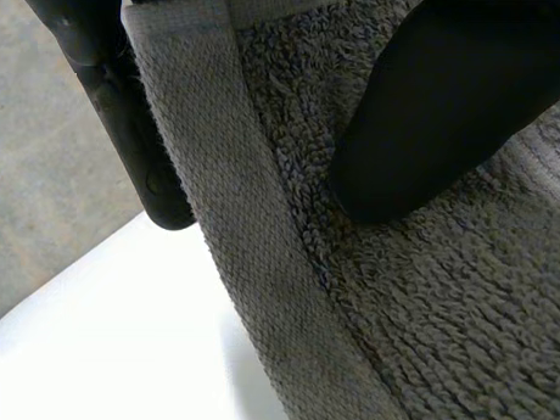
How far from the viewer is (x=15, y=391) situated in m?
0.36

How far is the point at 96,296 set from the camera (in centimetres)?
42.1

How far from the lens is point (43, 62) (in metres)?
0.48

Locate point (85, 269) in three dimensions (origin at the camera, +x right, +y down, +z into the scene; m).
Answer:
(-0.193, 0.060, 0.488)

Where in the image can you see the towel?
(493, 319)

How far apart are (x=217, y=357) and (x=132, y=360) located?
72mm

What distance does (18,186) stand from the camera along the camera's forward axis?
504 millimetres

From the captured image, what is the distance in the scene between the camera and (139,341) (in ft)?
1.09

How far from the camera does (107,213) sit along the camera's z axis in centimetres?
53.2

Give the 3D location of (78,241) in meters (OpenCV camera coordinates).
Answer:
(-0.217, 0.034, 0.531)

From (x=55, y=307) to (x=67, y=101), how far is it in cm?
20.4

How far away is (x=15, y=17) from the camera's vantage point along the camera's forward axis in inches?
18.41

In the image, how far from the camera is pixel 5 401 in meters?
0.36

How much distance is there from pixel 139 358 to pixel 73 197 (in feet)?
0.86

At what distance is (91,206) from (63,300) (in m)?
0.11
